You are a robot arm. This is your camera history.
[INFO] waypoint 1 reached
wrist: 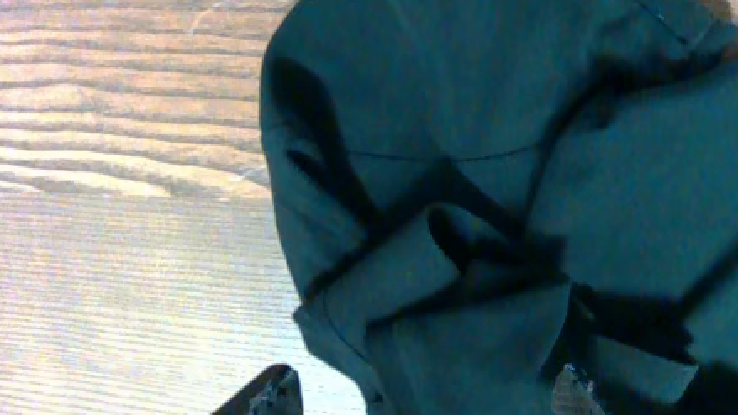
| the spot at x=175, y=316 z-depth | 12 in |
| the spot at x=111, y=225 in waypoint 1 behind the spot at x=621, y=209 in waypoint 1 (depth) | 3 in |
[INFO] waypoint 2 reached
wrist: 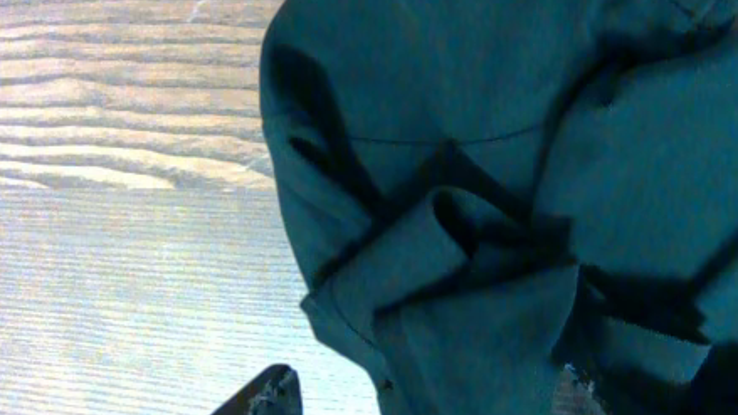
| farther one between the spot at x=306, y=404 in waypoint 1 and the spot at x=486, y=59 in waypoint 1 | the spot at x=306, y=404 in waypoint 1 |
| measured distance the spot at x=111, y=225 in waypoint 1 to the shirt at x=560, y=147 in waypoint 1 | 9 in |
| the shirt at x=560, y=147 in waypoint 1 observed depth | 9 in |
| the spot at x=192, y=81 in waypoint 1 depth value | 10 in |
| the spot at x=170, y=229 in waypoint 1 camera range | 11 in |
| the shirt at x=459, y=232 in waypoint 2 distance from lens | 9 in |
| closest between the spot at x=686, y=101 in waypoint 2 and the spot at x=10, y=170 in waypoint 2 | the spot at x=686, y=101 in waypoint 2 |
